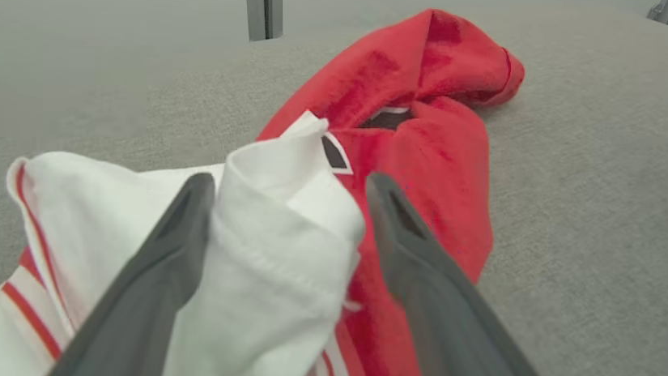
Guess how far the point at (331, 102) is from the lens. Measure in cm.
roughly 18.5 cm
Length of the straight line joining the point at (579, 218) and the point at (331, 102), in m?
roughly 0.139 m
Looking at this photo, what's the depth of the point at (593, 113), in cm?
roughly 28.6 cm
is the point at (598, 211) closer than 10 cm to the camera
no
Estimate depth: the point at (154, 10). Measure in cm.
roughly 57.3 cm
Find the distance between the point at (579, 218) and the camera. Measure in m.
roughly 0.212 m
